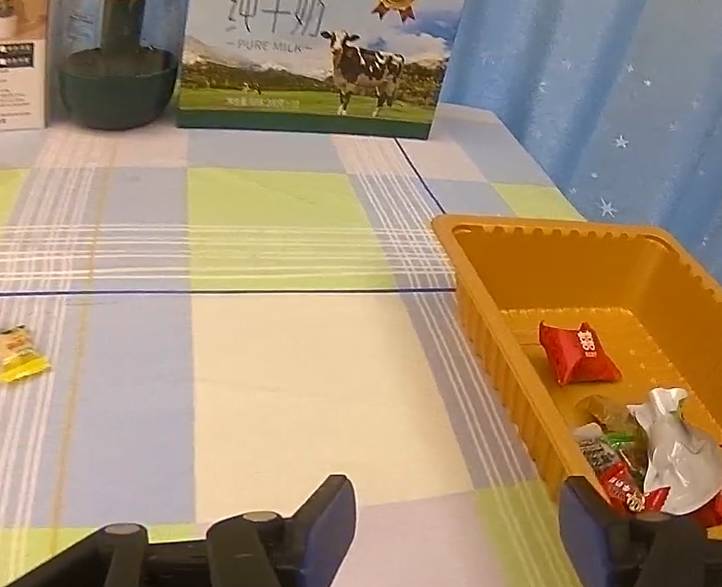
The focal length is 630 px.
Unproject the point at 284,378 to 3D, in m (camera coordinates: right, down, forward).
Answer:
(-0.045, 0.048, 0.364)

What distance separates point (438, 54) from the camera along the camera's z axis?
2.023 feet

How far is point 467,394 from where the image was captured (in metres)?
0.379

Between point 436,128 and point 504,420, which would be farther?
point 436,128

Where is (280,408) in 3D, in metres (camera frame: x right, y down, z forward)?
(-0.046, 0.063, 0.346)

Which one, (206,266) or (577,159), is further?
(577,159)

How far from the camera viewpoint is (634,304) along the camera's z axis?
0.475 meters

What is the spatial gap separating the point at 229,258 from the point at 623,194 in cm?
68.0

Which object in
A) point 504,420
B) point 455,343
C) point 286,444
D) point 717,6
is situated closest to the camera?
point 286,444

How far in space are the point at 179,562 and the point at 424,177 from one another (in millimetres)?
542

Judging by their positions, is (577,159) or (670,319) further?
(577,159)

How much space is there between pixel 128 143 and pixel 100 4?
13.9 cm

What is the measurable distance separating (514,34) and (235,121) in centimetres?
41.4

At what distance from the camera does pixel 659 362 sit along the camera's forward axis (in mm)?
432

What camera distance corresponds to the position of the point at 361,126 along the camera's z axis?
0.648 m

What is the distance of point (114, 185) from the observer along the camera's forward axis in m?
0.496

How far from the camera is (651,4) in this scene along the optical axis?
2.400ft

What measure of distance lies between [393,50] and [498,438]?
1.374ft

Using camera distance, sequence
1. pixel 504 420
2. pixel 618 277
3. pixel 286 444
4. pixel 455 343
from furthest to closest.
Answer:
pixel 618 277
pixel 455 343
pixel 504 420
pixel 286 444

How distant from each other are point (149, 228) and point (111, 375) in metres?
0.152

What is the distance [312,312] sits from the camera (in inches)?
16.31

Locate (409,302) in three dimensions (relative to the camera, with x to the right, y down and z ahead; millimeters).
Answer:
(34, 6, 441)

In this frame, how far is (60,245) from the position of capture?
423 mm
